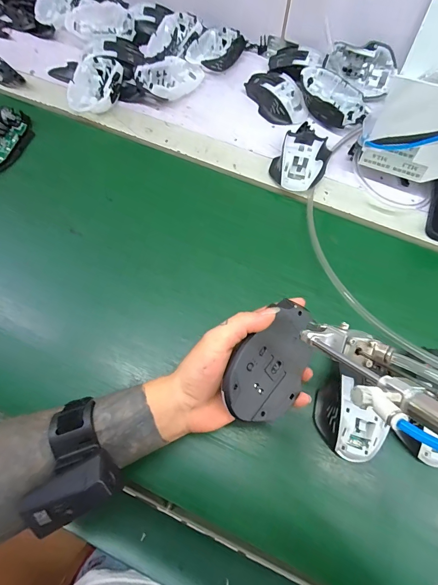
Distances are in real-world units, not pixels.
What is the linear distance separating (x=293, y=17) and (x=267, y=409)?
2.008ft

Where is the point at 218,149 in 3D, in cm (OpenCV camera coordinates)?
(-0.1, -21.8, 50.5)

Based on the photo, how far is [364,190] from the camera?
475 mm

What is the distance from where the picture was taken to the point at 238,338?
27.9 cm

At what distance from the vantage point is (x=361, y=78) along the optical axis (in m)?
0.55

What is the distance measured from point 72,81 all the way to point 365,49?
1.511 ft

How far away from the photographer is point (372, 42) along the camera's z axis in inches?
20.23

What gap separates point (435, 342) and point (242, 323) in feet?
1.75

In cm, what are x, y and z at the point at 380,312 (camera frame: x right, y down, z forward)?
(32.8, 4.0, 67.3)

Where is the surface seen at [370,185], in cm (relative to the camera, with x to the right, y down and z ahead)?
(21.8, -15.3, 47.9)

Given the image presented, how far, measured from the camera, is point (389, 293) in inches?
25.85

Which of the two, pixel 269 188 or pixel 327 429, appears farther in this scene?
pixel 269 188

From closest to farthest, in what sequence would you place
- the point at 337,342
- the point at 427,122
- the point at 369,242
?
the point at 337,342 < the point at 427,122 < the point at 369,242

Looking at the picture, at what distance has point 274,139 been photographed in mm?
515

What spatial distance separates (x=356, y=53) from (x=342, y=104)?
86 mm

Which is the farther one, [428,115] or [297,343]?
[428,115]

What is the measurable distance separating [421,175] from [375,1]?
10.82 inches

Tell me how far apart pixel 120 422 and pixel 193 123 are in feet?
1.51

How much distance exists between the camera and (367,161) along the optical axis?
1.501ft

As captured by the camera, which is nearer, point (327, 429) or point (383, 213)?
point (327, 429)

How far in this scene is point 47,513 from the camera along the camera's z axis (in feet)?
0.79

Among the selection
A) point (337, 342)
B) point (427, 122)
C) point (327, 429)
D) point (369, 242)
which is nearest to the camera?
point (337, 342)

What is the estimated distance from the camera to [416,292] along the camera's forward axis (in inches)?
24.89
